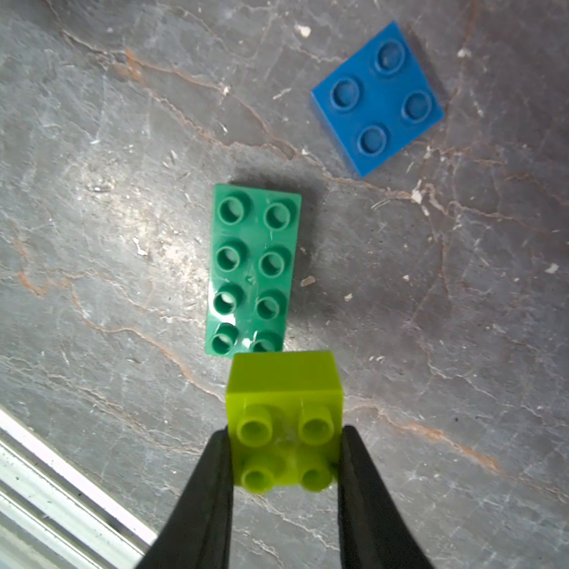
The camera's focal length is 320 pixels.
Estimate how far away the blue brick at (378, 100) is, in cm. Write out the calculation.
True span ≈ 3.1 cm
Edge pixels: (348, 59), (409, 142)
Span in the image = √((409 − 348)² + (142 − 59)²) = 103 px
Distance = focal length × true span / span in the image = 320 × 3.1 / 103 = 9.6 cm
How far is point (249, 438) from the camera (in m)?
0.086
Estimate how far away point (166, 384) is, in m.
0.157
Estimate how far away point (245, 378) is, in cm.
9.2
